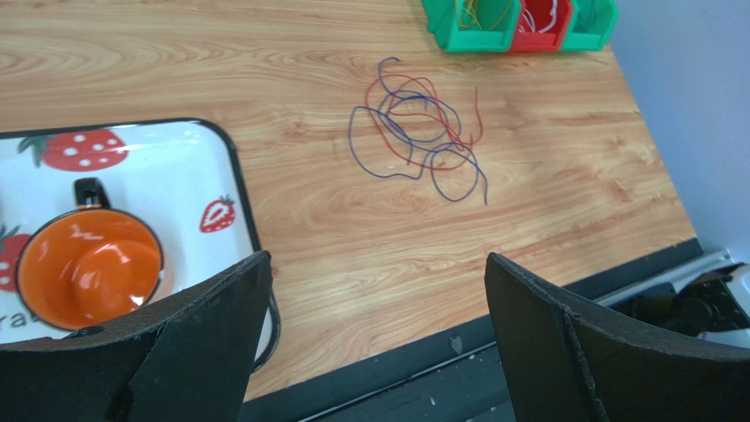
Between the orange mug at 89,268 and the printed strawberry at 79,151, the one farther from the gripper's fingertips is the printed strawberry.
Relative to the strawberry-print tray at 165,163, the gripper is on the right.
